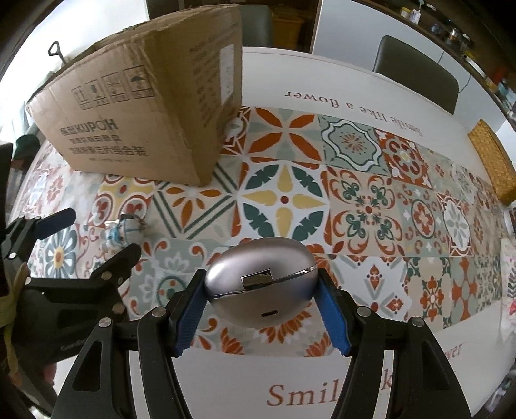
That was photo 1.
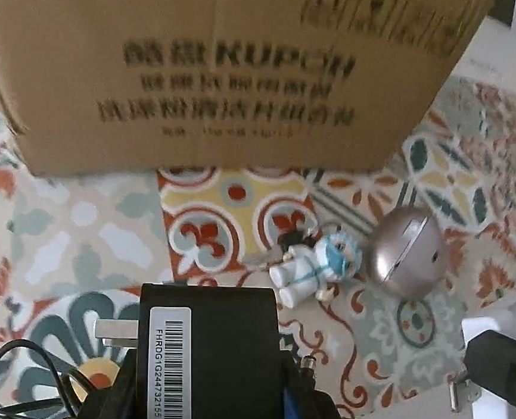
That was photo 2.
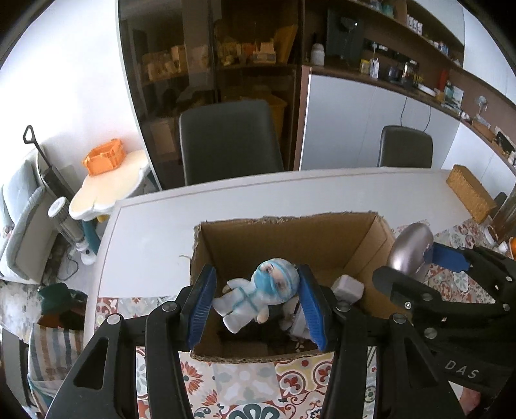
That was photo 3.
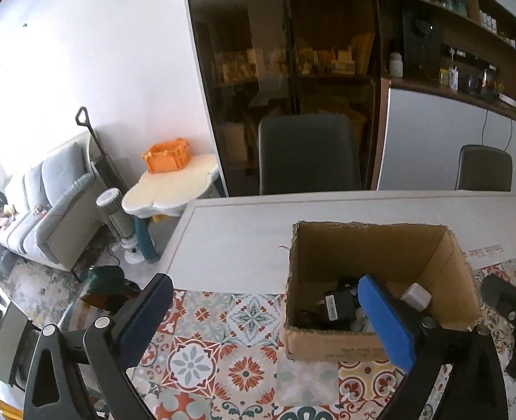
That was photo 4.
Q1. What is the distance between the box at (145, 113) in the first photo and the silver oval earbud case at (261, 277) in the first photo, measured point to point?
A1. 4.9 in

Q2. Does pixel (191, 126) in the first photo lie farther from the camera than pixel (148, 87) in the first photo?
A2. yes

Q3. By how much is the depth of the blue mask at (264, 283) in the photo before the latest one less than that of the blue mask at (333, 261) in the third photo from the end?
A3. 3.4 in

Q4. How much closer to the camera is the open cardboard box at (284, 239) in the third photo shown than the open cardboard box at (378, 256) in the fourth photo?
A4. 2.1 in

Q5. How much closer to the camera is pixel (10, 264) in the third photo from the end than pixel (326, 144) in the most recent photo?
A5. 25.0 in

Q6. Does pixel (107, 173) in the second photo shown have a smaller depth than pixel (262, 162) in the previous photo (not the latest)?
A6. yes

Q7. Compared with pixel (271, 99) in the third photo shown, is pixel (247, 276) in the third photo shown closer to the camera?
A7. yes

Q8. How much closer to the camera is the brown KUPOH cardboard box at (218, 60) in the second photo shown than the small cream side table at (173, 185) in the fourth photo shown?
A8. 43.2 in

